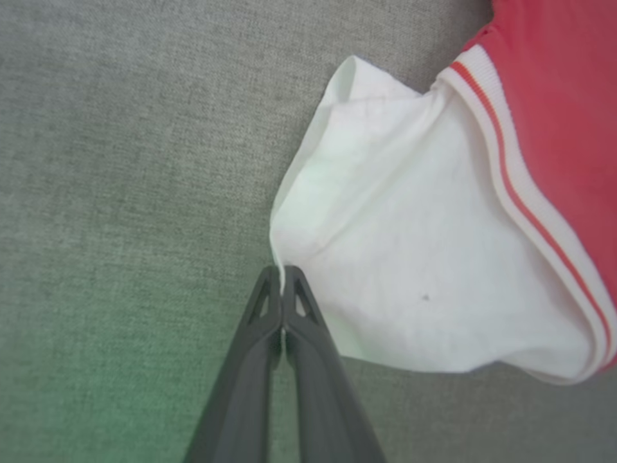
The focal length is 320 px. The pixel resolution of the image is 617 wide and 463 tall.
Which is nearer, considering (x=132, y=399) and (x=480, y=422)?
(x=132, y=399)

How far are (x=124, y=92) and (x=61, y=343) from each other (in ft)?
0.257

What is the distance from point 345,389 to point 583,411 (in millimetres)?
156

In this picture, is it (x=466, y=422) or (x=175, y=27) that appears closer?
(x=175, y=27)

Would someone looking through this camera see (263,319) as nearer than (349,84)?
Yes

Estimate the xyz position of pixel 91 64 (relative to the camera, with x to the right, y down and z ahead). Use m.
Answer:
(-0.067, -0.051, 0.089)

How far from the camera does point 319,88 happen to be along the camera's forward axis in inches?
4.34

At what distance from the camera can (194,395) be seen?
0.327ft

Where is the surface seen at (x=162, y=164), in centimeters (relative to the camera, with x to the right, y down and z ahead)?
(-4.5, -2.1, 9.4)

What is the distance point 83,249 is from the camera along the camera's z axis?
0.291 ft

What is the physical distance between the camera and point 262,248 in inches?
4.08

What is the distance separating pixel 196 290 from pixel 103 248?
3.0 centimetres

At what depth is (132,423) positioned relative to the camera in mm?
95

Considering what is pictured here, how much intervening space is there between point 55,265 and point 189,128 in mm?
57

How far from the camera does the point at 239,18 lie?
10.3cm

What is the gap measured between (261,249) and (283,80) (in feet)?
0.192

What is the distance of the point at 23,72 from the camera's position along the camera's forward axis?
8.4cm

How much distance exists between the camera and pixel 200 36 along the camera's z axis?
0.324ft

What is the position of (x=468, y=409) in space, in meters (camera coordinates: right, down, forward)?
(0.064, 0.071, 0.129)

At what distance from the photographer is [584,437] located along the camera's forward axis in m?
0.148
